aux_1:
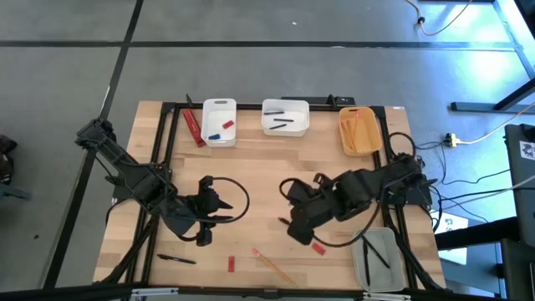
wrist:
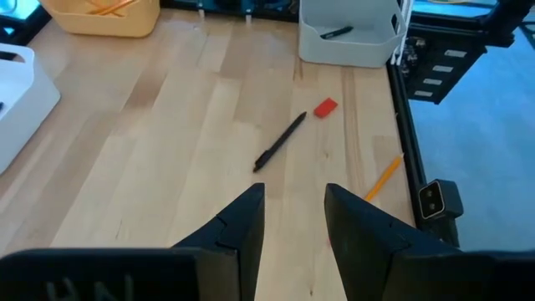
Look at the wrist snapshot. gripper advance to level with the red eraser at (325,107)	38.3 centimeters
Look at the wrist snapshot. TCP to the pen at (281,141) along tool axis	31.9 centimeters
